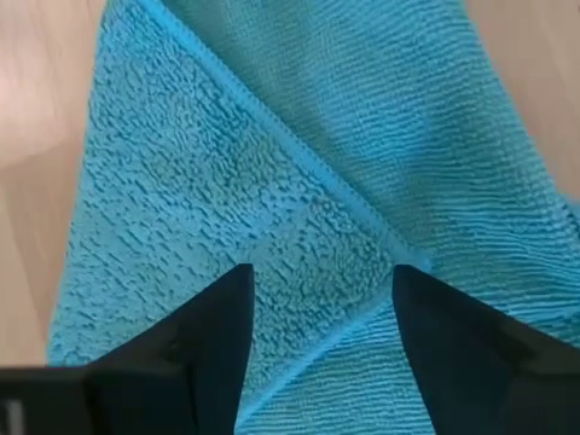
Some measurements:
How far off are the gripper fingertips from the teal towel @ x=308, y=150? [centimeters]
4.1cm.
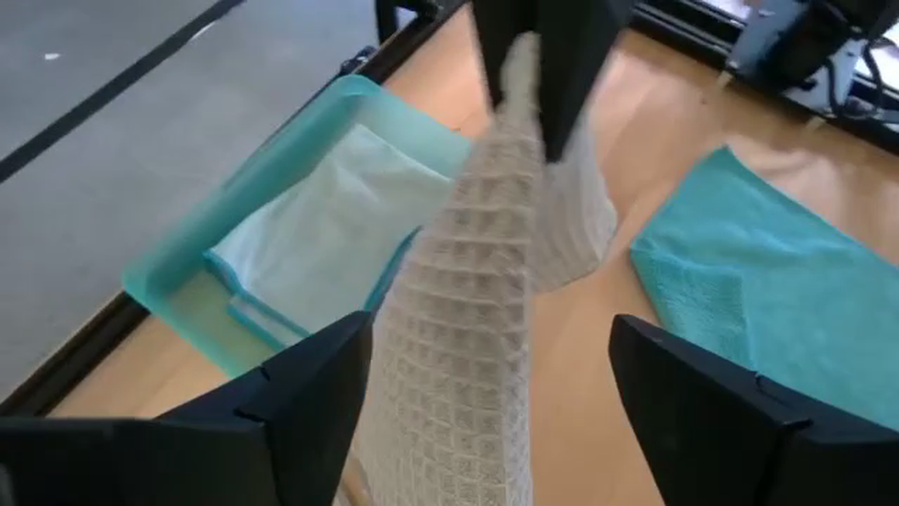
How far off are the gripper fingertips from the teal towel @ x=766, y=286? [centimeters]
41.4cm.
